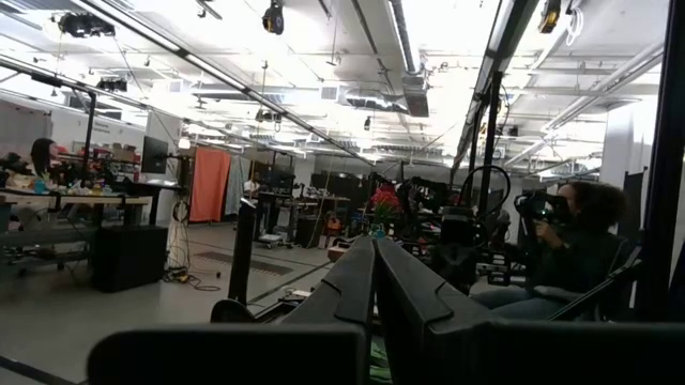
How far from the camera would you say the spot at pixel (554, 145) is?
489.2 centimeters.
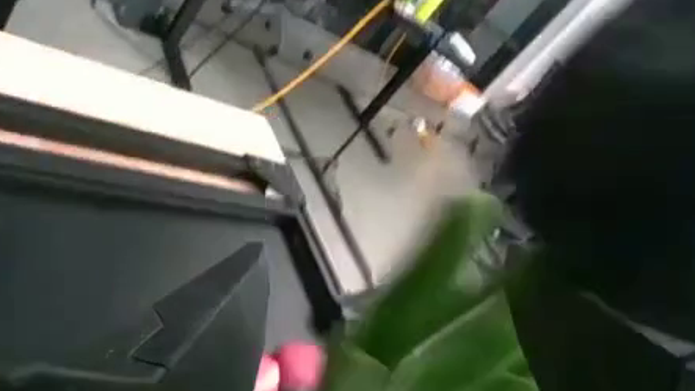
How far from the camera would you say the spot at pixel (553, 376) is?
8.7 centimeters.
